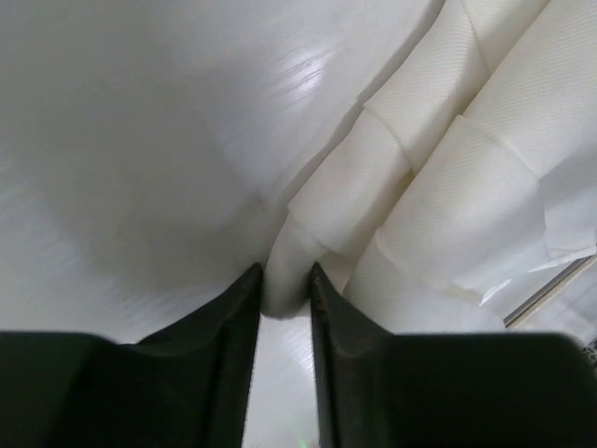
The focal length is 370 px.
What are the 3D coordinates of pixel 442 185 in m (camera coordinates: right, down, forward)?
(0.046, -0.014, 0.117)

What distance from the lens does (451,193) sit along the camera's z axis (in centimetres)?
11.6

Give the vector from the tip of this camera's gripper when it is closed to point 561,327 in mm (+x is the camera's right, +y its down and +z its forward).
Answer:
(355, 116, 332)

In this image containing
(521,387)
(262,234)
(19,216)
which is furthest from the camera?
(262,234)

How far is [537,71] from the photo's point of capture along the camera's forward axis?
0.340 feet

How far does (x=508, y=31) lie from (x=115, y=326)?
6.42 inches

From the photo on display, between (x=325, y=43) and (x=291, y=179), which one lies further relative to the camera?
(x=291, y=179)

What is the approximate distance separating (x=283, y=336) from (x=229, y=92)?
0.410 ft

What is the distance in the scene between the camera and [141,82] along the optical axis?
3.60 inches

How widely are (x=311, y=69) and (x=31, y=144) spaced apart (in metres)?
0.078

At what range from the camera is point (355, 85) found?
0.123 metres

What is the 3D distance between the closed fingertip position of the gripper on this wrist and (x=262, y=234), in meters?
0.018

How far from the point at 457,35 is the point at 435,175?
0.142 ft

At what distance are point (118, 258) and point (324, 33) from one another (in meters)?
0.094

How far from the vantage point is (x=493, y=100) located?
0.111 meters

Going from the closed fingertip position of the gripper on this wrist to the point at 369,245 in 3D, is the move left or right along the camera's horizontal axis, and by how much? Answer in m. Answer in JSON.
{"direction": "right", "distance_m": 0.032}

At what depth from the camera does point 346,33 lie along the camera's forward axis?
0.365 feet

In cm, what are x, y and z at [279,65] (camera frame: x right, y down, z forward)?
(-0.6, -4.7, 10.7)

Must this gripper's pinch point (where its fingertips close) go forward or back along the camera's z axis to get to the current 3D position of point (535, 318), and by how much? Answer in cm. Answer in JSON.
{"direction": "forward", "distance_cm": 24.6}

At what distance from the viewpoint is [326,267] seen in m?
0.144

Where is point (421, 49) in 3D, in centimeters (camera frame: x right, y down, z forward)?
(4.0, -5.9, 12.0)

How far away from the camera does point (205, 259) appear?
134 millimetres

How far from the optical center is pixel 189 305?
142mm

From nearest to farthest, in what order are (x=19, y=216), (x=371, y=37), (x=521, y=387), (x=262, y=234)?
(x=521, y=387)
(x=19, y=216)
(x=371, y=37)
(x=262, y=234)

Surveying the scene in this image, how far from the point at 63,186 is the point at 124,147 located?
0.73 inches

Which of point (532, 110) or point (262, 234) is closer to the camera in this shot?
point (532, 110)
